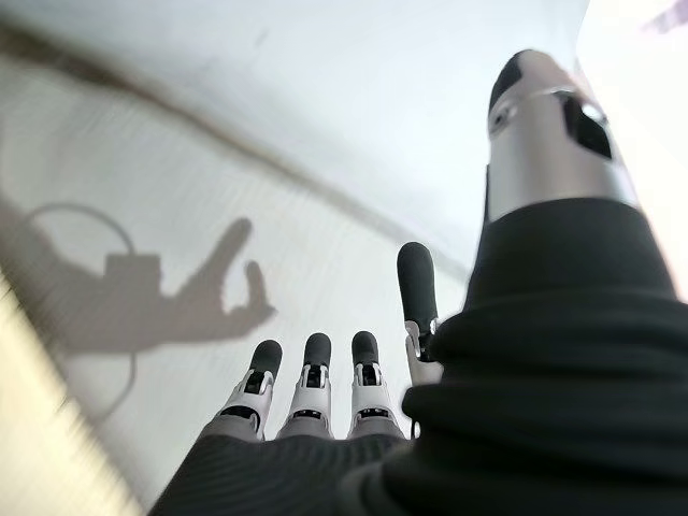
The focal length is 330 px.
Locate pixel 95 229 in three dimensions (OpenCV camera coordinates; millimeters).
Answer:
(-233, -34, 312)

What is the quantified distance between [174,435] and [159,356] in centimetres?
7.8

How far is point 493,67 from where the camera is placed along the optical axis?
0.400 m

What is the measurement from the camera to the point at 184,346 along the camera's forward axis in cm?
32.2

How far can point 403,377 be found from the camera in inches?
12.63

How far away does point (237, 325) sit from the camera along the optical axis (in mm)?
324

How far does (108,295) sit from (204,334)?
9.6cm

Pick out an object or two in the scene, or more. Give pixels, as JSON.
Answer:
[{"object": "white cover", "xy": [321, 214]}]

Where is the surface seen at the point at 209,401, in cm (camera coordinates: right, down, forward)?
(-13.1, 13.0, 32.2)

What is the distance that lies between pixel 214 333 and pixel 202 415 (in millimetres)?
78

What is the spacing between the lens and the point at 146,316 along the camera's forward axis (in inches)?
12.56

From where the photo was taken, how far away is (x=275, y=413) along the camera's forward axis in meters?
0.327

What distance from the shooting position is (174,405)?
0.321m

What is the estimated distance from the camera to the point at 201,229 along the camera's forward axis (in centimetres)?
32.1

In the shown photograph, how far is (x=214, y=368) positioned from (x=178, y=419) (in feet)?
0.192
